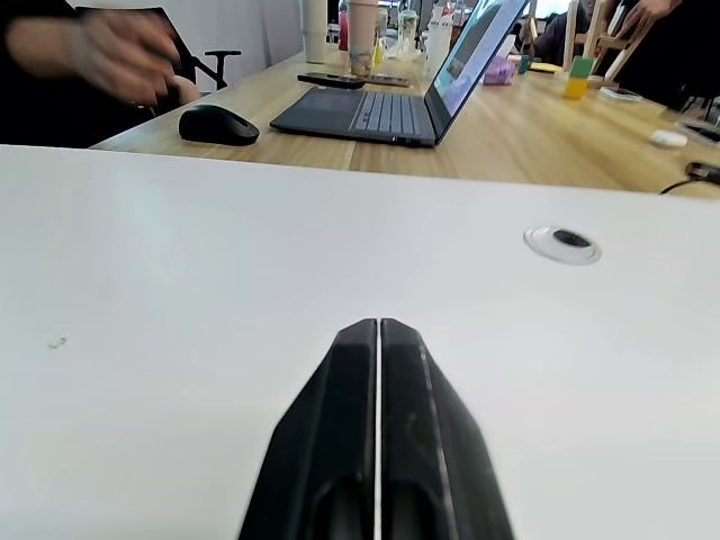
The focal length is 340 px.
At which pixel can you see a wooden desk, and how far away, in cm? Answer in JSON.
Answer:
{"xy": [540, 135], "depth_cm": 53.2}

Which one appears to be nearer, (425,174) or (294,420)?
(294,420)

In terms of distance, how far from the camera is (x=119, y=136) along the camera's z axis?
16.48 inches

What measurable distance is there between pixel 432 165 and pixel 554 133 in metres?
0.279

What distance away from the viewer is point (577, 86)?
789mm

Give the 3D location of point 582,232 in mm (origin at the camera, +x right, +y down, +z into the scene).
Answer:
(183, -52, 289)

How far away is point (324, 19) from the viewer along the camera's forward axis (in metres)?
0.817

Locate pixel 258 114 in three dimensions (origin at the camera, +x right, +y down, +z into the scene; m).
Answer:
(-0.164, -0.273, 0.518)

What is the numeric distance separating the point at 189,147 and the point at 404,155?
0.255m

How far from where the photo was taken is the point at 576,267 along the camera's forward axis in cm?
24.9

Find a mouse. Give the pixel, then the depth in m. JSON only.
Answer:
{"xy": [218, 126], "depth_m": 0.402}

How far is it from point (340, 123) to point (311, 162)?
0.136m

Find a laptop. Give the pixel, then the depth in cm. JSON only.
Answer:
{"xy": [383, 107], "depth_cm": 57.2}

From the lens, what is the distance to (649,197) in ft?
1.160

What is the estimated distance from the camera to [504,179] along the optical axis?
1.283ft

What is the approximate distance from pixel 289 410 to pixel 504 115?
69.8cm

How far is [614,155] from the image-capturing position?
48.2cm

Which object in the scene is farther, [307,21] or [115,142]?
[307,21]

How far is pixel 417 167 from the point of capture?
39.9 centimetres

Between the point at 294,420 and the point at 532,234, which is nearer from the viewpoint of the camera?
the point at 294,420
